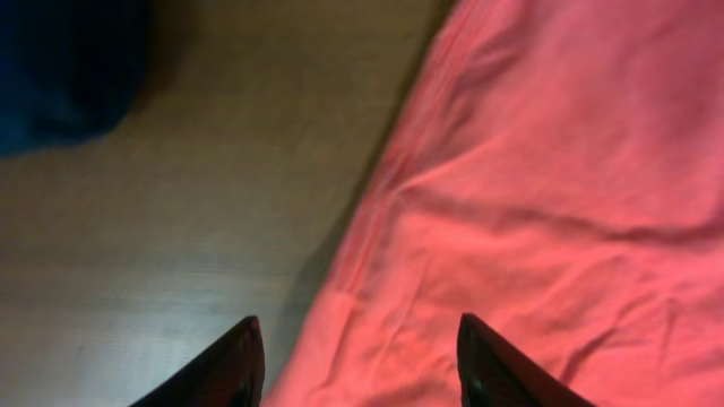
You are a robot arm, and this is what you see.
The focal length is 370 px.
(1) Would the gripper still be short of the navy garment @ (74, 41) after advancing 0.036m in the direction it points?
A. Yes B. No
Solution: A.
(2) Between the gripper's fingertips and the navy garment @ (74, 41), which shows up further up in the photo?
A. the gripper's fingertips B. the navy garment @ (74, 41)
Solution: B.
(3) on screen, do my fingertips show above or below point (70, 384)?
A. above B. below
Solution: A.
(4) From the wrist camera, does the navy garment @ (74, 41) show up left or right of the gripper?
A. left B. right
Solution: A.
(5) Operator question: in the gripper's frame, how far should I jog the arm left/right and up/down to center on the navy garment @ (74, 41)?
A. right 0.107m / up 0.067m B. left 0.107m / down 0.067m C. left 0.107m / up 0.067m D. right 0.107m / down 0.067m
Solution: C.
